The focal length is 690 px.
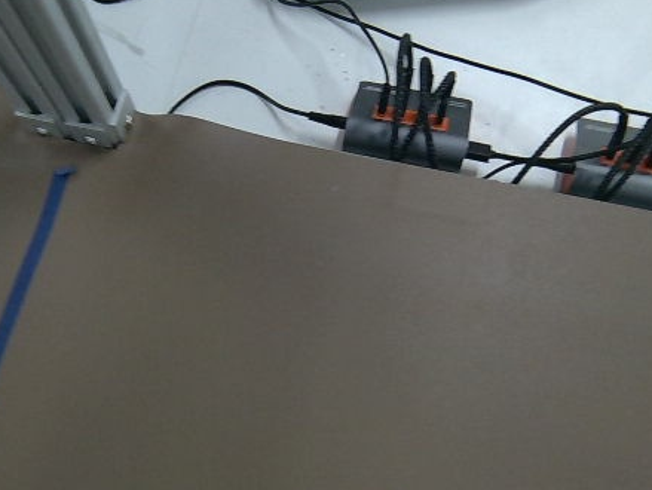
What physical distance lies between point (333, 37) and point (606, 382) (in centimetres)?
34.2

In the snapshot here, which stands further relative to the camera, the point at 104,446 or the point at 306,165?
the point at 306,165

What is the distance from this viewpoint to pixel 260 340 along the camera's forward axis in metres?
0.40

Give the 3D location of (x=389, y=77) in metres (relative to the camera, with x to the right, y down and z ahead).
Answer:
(0.051, -0.133, 0.560)

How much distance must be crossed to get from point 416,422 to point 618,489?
0.11m

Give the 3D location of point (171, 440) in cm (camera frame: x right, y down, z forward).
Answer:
(-8.7, 11.1, 37.9)

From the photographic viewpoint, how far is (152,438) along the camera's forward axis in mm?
379

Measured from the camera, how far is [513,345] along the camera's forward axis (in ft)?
1.32

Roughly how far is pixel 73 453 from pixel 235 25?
0.37 m

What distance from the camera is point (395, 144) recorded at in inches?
19.13

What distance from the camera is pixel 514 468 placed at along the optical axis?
379mm

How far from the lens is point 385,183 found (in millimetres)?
436

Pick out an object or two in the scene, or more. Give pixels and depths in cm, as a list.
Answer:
- aluminium post [25,36]: 35.5 cm

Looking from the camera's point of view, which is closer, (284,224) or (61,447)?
(61,447)

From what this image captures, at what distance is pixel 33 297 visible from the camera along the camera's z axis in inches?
15.96

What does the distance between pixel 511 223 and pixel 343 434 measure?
16.5 cm

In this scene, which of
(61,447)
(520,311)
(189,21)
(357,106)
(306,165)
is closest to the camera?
(61,447)

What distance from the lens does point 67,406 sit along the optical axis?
0.38m
